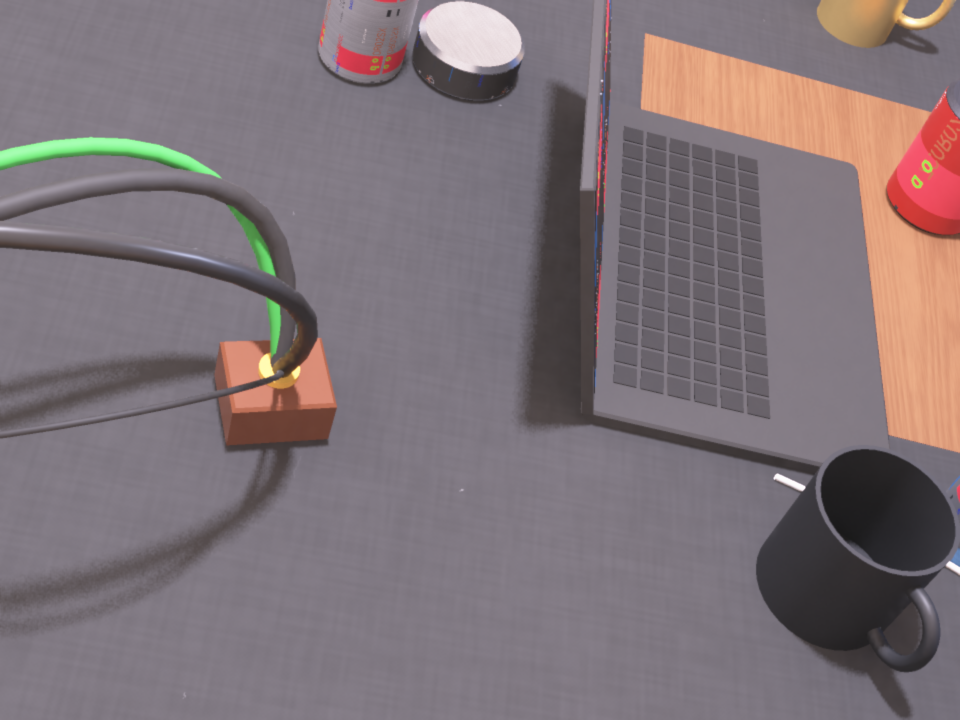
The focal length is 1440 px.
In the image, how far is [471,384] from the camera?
950mm

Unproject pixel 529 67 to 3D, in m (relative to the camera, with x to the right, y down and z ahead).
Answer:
(0.040, -0.238, 1.173)

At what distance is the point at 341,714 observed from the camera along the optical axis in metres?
0.783

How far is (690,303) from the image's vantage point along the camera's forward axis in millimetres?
1029

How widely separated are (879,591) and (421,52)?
54.3 centimetres

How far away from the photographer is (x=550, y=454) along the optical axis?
3.049 ft

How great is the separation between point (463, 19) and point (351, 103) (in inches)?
4.67

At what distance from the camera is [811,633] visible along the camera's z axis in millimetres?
880

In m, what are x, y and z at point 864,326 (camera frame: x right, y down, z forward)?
(0.282, -0.025, 1.059)

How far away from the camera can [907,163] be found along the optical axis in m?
1.149

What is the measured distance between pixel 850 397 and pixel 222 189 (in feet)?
1.545

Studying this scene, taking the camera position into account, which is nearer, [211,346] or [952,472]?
[211,346]

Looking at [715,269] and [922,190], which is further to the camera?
[922,190]

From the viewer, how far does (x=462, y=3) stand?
1.146 metres

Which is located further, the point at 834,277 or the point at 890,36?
the point at 890,36

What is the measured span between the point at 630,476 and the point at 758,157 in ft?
1.134

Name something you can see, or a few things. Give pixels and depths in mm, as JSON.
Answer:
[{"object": "mug", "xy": [878, 527], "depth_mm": 919}, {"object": "can", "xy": [468, 51], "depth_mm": 1110}]

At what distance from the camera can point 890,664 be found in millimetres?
857
